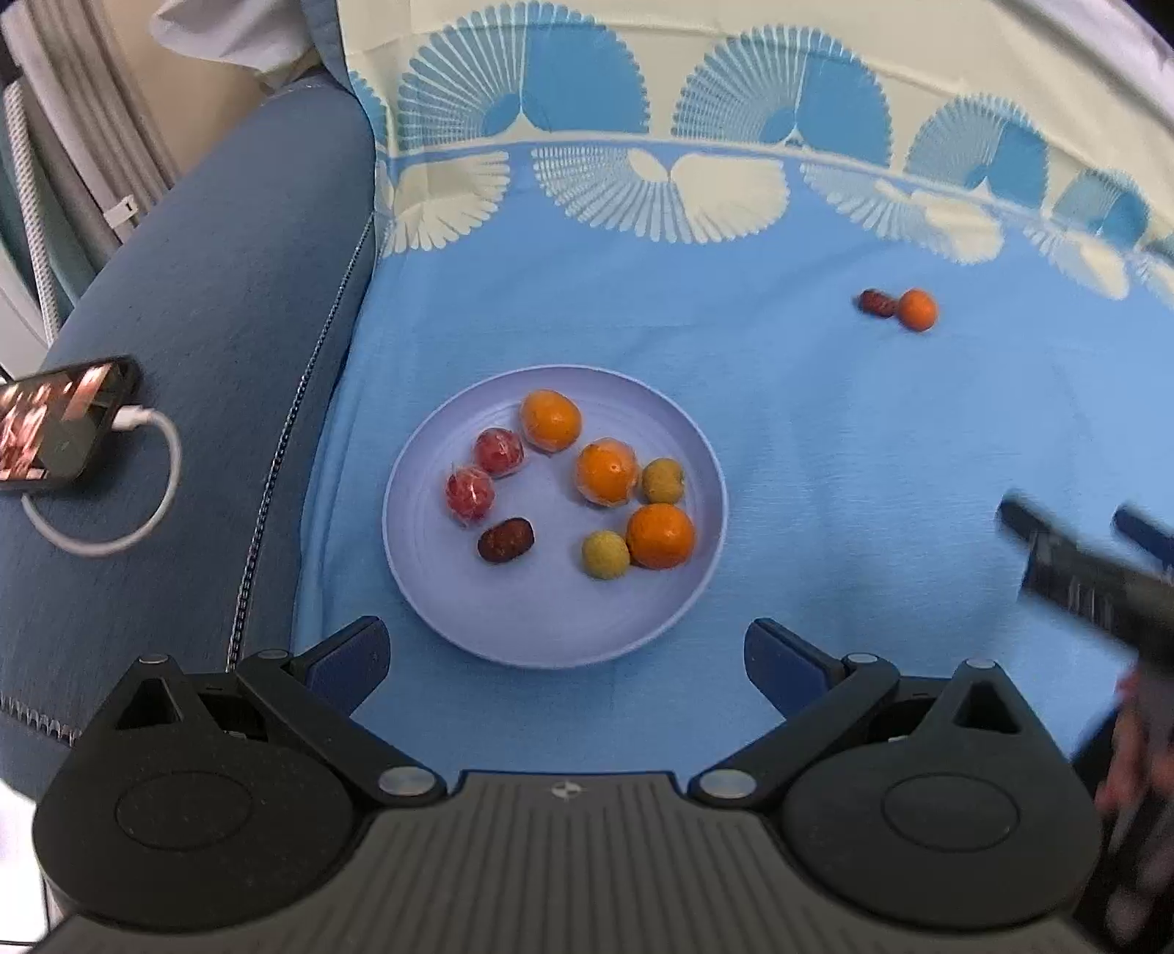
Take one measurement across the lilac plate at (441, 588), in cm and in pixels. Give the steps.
Real span ~ 19.9 cm
Opposite edges: (382, 517), (726, 517)
Span in pixels = 726 - 382 = 344 px
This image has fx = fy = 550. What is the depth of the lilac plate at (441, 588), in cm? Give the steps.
Distance = focal length * real span / span in pixels = 550 * 19.9 / 344 = 31.8 cm
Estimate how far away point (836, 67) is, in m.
0.418
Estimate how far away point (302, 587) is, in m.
0.296
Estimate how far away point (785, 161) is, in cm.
50.6
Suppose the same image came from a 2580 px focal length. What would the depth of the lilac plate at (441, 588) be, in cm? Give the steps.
Distance = focal length * real span / span in pixels = 2580 * 19.9 / 344 = 149.2 cm
